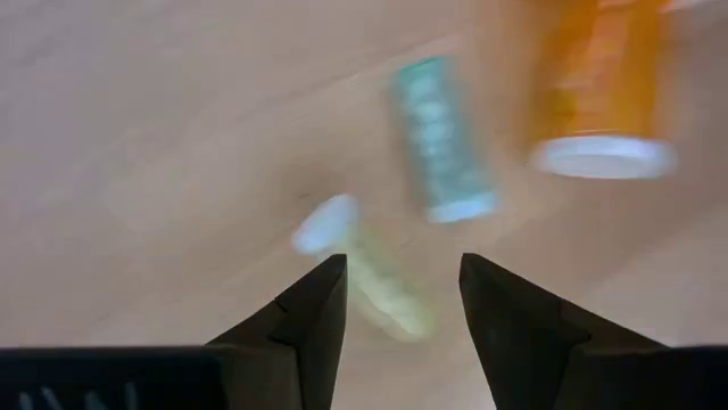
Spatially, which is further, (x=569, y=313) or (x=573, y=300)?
(x=573, y=300)

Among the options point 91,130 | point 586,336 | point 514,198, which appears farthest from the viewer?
point 514,198

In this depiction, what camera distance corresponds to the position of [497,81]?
0.17 m

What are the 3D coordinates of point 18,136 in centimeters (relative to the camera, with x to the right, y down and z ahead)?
(-12.4, -2.6, 12.9)

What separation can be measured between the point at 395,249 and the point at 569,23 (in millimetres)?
129

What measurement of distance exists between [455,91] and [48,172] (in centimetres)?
16.2

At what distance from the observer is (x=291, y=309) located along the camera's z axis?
71 mm

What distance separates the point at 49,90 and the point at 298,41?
0.09m

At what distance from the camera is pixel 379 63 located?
0.504ft

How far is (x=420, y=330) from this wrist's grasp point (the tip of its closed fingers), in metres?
0.07

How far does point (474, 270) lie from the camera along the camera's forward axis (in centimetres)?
9.1

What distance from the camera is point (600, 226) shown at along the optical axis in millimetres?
186

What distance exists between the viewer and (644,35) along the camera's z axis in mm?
147

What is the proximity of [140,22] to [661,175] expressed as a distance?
9.83 inches

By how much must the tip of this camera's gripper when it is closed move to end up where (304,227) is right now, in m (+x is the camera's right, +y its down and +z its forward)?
(-0.036, -0.012, 0.045)

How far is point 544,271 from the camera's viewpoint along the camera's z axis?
182 mm

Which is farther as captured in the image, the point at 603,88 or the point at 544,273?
the point at 544,273

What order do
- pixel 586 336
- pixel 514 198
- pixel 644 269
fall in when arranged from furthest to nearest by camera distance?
pixel 644 269 → pixel 514 198 → pixel 586 336

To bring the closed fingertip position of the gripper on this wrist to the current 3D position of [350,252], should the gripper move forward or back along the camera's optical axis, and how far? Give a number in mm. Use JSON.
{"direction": "forward", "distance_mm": 51}

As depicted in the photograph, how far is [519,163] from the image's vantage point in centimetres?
17.3

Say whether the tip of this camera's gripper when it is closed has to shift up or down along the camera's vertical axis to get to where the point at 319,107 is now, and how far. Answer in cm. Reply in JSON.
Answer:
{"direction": "up", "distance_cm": 6.1}

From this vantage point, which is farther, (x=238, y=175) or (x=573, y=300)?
(x=573, y=300)

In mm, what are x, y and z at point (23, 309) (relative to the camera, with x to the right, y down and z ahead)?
(-127, 37, 135)

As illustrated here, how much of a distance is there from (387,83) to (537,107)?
73 millimetres

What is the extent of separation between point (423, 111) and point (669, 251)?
0.16 metres

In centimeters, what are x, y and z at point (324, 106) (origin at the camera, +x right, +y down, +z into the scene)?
(-1.7, -4.2, 15.1)

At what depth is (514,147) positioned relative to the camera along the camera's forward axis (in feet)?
0.56
